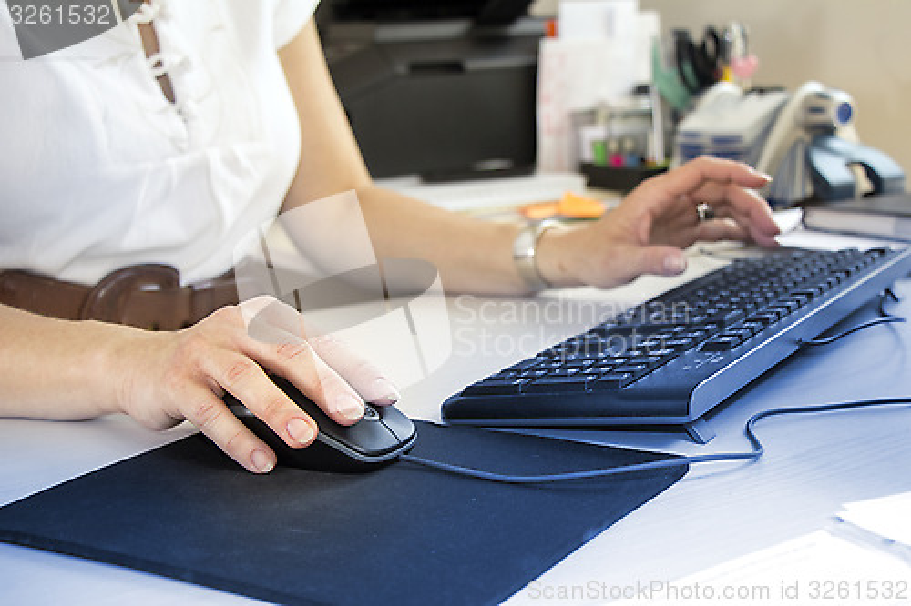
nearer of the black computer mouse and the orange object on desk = the black computer mouse
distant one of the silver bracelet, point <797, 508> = the silver bracelet
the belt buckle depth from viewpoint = 42.8 inches
